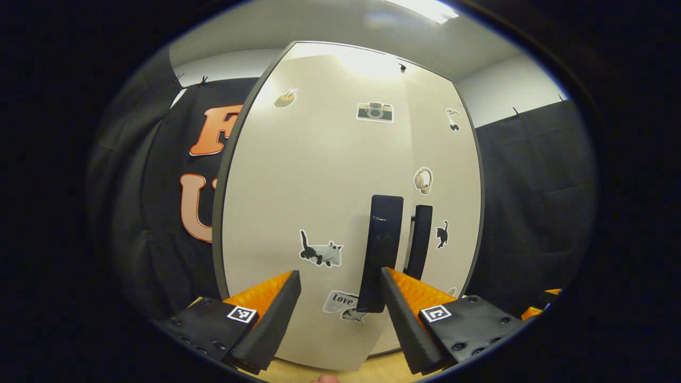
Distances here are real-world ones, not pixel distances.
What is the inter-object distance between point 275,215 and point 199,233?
0.706 m

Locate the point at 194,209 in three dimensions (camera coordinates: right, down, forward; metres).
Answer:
(-0.665, 0.079, 0.570)

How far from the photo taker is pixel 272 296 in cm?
9.5

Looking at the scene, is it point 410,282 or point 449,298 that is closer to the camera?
point 449,298

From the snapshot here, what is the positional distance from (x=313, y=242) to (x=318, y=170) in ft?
0.334

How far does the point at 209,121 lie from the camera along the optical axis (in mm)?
629

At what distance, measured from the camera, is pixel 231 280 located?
188 mm

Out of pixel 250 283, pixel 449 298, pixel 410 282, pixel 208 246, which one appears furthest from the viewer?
pixel 208 246

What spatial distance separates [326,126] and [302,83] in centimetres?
13.4

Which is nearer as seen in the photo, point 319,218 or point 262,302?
point 262,302

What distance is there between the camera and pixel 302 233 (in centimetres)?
20.2

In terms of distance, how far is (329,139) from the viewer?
0.217m

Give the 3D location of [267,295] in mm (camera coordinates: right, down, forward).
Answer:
(-52, 84, 95)

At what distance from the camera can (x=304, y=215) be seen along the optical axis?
20.3 centimetres

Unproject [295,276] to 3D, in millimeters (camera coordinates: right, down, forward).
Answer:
(-41, 86, 137)

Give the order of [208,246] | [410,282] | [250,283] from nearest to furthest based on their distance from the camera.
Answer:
[410,282] < [250,283] < [208,246]

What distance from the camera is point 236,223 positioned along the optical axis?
7.97 inches

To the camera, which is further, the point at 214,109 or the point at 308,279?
the point at 214,109

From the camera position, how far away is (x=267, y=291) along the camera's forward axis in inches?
3.97

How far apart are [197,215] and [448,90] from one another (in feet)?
3.557

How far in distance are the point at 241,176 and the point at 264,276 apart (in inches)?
6.40

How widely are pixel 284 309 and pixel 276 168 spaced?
0.182 metres

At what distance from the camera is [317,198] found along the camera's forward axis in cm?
20.6
